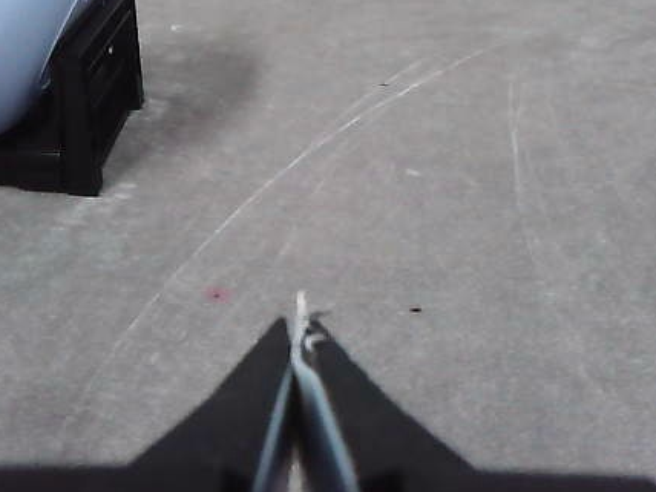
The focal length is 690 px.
Check: the spot at pixel (544,278) nearer than 200 millimetres to camera?
Answer: No.
Need the closer of the spot at pixel (39,353) and the spot at pixel (238,396) to the camera.
Answer: spot at pixel (238,396)
So how far away from us is the spot at pixel (223,422) in this picture (mm)? Leave out the unit.
Answer: 90
Distance from camera: which is greater, the spot at pixel (630,233) or the spot at pixel (144,285)?
Answer: spot at pixel (630,233)
Where along the depth axis is the spot at pixel (344,161), counting from the camera (mm)? Leave out the unit.
Answer: 414
If I drew a straight line from the spot at pixel (144,285) to the spot at pixel (238,396), how long would it be (mm)? Leave out the unit.
Answer: 226
